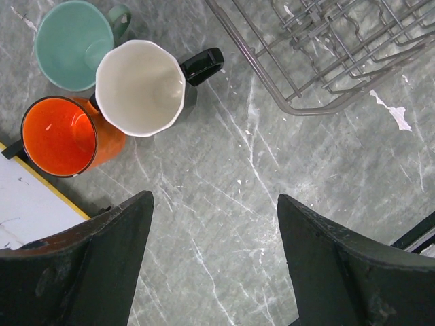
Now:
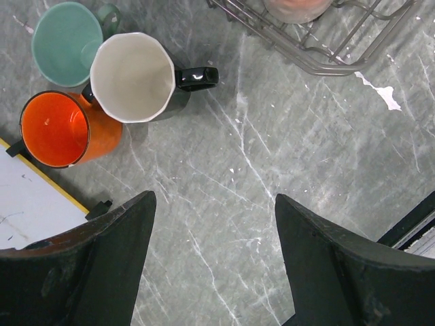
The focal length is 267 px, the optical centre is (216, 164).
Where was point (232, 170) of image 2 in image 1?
[239, 181]
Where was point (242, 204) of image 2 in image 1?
[247, 216]
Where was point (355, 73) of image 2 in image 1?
[370, 92]
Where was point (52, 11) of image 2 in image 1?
[59, 9]
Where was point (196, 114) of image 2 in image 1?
[206, 123]
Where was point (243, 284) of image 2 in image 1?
[244, 292]
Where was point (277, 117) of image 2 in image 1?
[288, 131]
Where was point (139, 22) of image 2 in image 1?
[150, 24]
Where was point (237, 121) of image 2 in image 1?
[247, 132]
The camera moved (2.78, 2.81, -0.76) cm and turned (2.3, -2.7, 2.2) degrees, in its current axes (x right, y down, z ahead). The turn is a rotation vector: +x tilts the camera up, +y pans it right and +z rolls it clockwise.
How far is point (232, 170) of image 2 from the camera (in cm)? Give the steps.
In image 1: (239, 181)
Lens distortion: small
Corrected for the turn = (239, 181) rotated by (-2.3, 2.7, -2.2) degrees = (253, 191)
Parallax in x = 253 - 232 = 21 px
Pixels from centre = 253 - 216 = 37 px
Depth = (focal length * move right - pixels from centre * move ahead) / parallax = (267 * 2.78 - 37 * (-0.76)) / 21 = (742.26 - (-28.12)) / 21 = 770.38 / 21 = 36.7 cm
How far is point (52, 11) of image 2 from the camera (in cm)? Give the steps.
In image 1: (59, 9)
Lens distortion: small
Corrected for the turn = (59, 9) rotated by (-2.3, 2.7, -2.2) degrees = (73, 32)
Parallax in x = 73 - 52 = 21 px
Pixels from centre = 73 - 216 = -143 px
Depth = (focal length * move right - pixels from centre * move ahead) / parallax = (267 * 2.78 - (-143) * (-0.76)) / 21 = (742.26 - 108.68) / 21 = 633.58 / 21 = 30.2 cm
